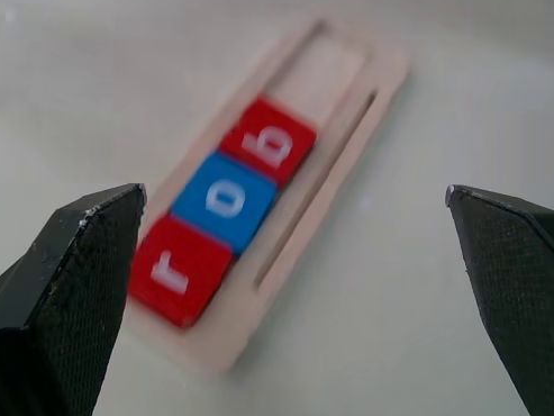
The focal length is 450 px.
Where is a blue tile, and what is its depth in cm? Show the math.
Location: (226, 199)
Endpoints: (192, 178), (260, 222)
Span in the image = √((260 − 192)² + (222 − 178)²) = 81 px
Physical span ≈ 3.0 cm
Distance from the camera = focal length × physical span / span in the image = 450 × 3.0 / 81 = 16.7 cm
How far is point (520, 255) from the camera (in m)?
0.075
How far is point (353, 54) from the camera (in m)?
0.216
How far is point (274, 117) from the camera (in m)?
0.183
